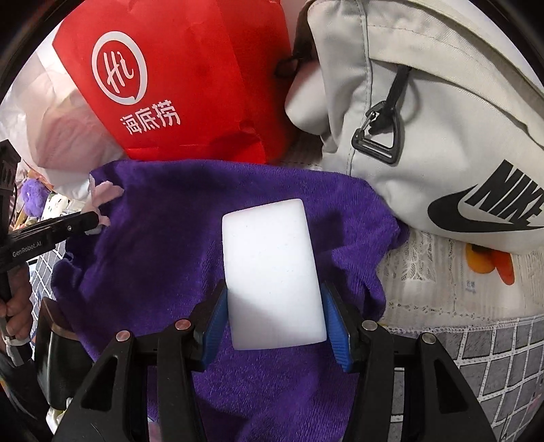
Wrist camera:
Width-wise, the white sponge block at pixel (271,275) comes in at 4.8 cm.
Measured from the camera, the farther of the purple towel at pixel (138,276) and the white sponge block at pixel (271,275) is the purple towel.
